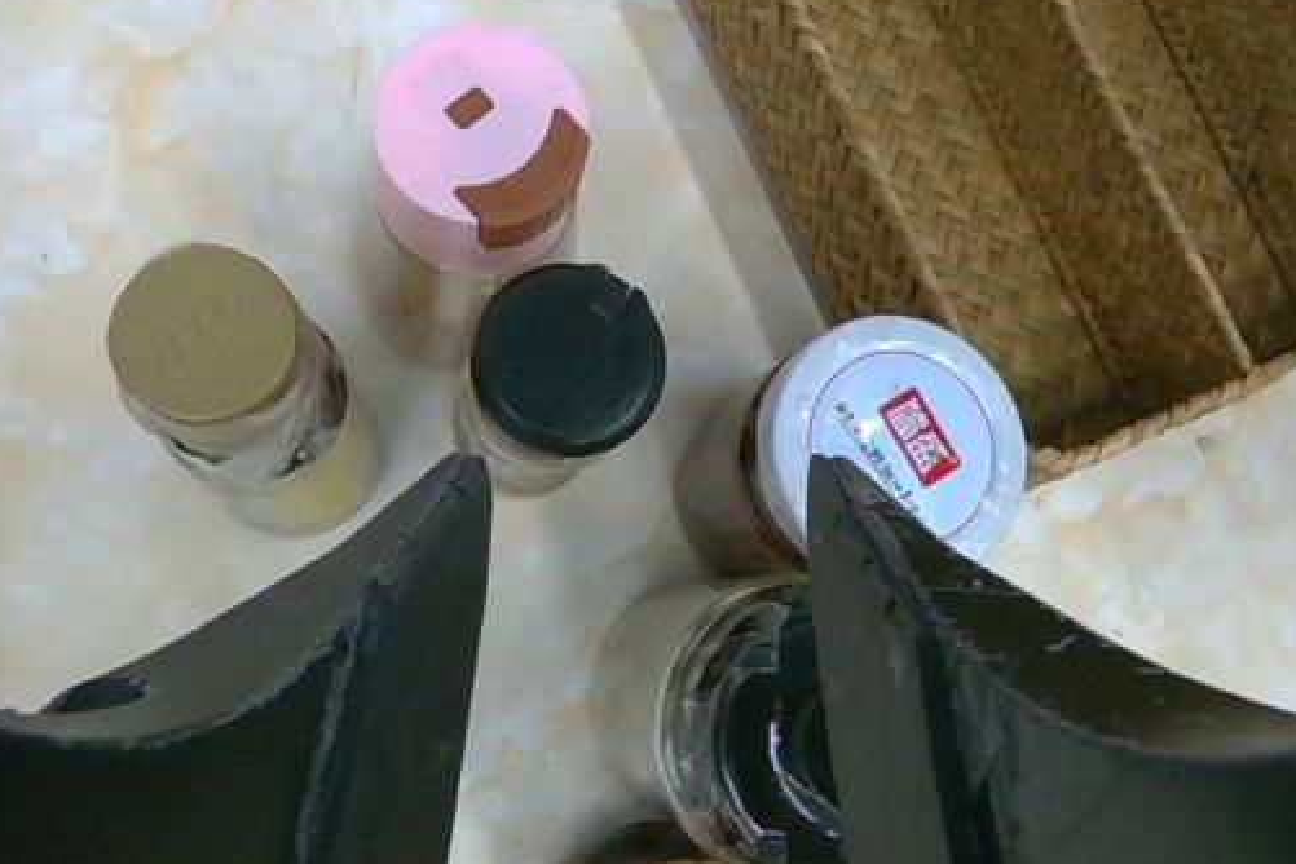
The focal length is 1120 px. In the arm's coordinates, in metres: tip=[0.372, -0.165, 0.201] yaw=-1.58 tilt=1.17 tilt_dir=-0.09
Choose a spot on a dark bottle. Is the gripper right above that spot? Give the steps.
Dark bottle: at (746, 712)
Spot straight below the gripper: (527, 587)
Error right in the image ~ 0.033 m
Error up in the image ~ -0.032 m
Image right, in the arm's axes = (cos(yaw), sin(yaw)) = (cos(-1.58), sin(-1.58)) = (-0.009, -1.000)
Image up, in the arm's axes = (-sin(yaw), cos(yaw)) = (1.000, -0.009)
Move = error right * image right + error up * image up = 0.033 * (-0.009, -1.000) + (-0.032) * (1.000, -0.009) = (-0.032, -0.033) m
New position = tip + move = (0.372, -0.165) + (-0.032, -0.033) = (0.340, -0.198) m
Distance to move = sqrt((-0.032)**2 + (-0.033)**2) = 0.046 m
Lined up (within 0.02 m)? 0.046 >= 0.02, so no
